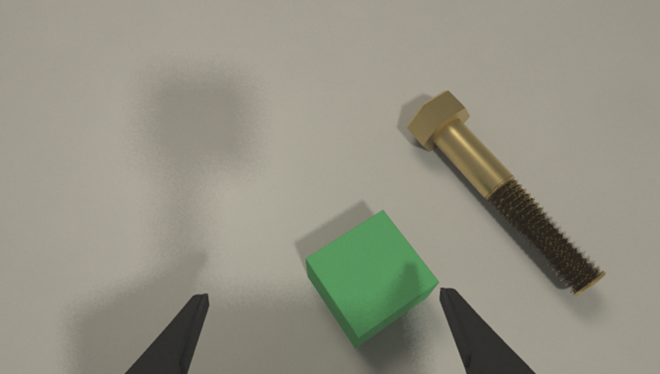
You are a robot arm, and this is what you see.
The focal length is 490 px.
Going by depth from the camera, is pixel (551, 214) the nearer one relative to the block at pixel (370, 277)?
No
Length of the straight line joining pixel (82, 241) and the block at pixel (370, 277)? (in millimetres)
128 mm
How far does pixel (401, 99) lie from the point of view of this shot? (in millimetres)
248 mm
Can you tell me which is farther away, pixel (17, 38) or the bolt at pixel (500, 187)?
Pixel (17, 38)
